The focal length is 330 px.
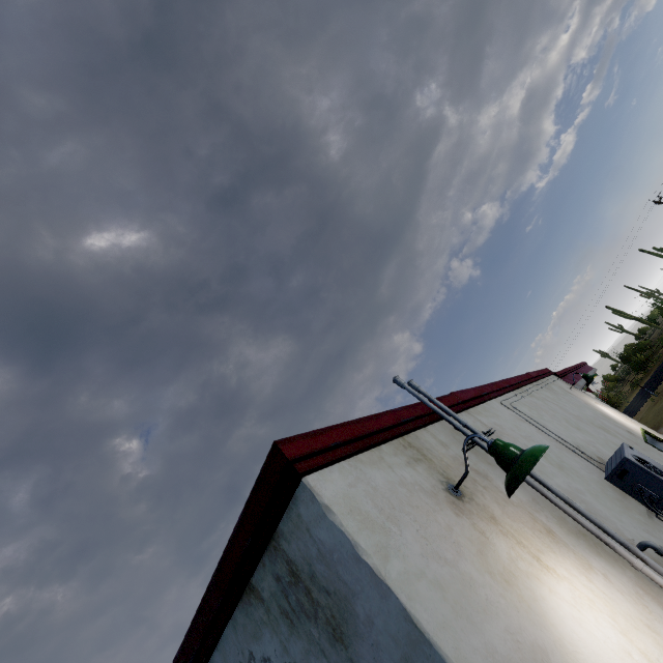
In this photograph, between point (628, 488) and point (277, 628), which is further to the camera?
point (628, 488)

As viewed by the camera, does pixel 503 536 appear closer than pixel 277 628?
No

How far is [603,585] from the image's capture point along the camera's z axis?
2.32 metres

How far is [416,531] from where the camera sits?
6.72 feet

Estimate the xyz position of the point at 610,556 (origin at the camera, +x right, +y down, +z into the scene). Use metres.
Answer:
(2.26, 1.82, 2.68)

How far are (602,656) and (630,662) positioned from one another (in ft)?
0.67

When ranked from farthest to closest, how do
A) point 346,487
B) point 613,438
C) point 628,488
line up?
1. point 613,438
2. point 628,488
3. point 346,487

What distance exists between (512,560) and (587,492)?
2.18 metres

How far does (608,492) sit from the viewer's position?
3846 mm

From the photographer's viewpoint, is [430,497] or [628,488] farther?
[628,488]

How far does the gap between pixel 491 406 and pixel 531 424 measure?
2.19 ft

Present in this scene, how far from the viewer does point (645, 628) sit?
83.6 inches

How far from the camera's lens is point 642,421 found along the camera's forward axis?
72.8ft

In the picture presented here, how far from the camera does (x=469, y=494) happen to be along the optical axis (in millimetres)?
2643

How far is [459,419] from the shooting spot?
3650 millimetres

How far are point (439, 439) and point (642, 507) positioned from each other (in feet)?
9.27

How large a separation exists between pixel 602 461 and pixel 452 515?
3946 millimetres

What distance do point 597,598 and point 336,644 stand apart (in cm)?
176

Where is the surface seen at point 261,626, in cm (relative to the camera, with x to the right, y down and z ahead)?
(-47, 200, 225)

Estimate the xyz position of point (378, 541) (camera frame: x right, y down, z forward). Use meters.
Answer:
(0.26, 1.18, 1.86)

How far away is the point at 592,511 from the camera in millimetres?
3258

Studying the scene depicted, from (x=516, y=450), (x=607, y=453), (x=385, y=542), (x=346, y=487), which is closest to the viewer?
(x=385, y=542)

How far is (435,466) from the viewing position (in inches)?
110
